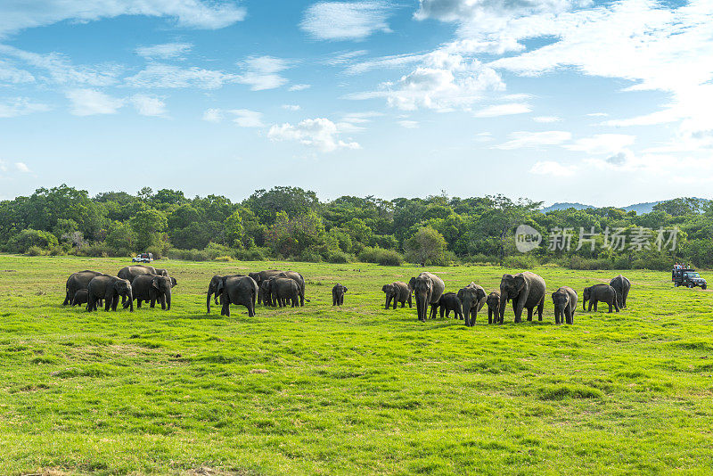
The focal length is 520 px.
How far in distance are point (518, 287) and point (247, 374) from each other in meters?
15.1

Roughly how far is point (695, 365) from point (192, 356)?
52.0 feet

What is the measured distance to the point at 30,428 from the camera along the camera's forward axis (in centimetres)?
1010

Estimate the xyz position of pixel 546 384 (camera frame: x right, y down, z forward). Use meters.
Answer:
(5.06, 3.90, 13.80)

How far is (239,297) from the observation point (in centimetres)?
2622

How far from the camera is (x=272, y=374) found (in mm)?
14438

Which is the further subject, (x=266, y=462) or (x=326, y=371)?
(x=326, y=371)

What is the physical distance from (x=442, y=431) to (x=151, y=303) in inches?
870

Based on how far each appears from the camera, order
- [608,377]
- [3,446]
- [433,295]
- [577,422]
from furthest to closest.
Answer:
[433,295] > [608,377] > [577,422] > [3,446]

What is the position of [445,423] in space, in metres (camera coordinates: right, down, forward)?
(1.89, 3.97, 11.09)

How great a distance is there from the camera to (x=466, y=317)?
2389 centimetres

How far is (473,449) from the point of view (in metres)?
9.48

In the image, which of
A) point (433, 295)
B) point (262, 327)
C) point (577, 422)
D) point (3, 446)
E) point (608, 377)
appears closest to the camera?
point (3, 446)

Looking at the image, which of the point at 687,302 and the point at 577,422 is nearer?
the point at 577,422

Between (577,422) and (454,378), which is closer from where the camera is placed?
(577,422)

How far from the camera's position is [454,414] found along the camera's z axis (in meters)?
11.7

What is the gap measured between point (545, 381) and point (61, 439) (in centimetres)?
1157

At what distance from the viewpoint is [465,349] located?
60.1 feet

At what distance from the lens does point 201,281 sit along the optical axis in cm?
4653

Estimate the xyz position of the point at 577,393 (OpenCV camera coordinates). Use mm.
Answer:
(5656, 3972, 13250)

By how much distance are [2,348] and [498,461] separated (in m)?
14.9

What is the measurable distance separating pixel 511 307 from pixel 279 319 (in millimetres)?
15651

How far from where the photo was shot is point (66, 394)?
482 inches
